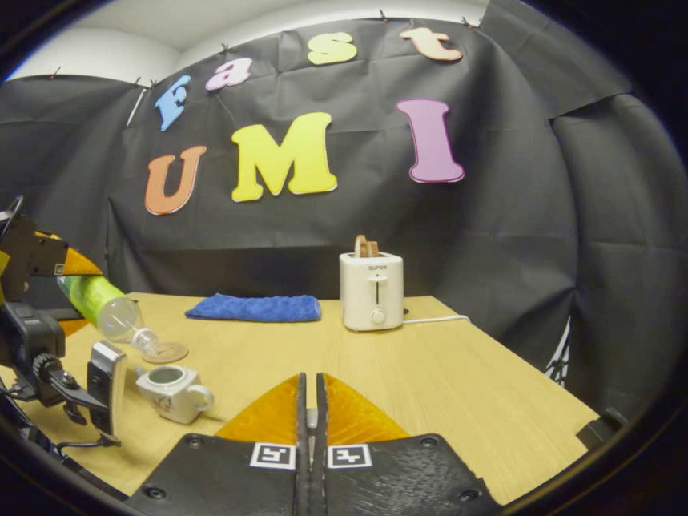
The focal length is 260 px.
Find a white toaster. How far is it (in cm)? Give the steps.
Position in the image: (370, 291)
Endpoints: (339, 292), (403, 291)
Apparent size = √((403 - 339)² + (292 - 291)²) = 64 px
Actual size ≈ 13.0 cm
Depth = focal length × actual size / apparent size = 260 × 13.0 / 64 = 52.8 cm
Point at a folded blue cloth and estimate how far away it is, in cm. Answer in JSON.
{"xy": [255, 308], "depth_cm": 64.9}
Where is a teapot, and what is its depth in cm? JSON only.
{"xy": [174, 389], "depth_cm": 19.3}
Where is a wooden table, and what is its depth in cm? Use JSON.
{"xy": [441, 384], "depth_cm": 26.8}
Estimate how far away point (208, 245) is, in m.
0.83
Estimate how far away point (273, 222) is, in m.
0.78
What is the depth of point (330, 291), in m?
0.76
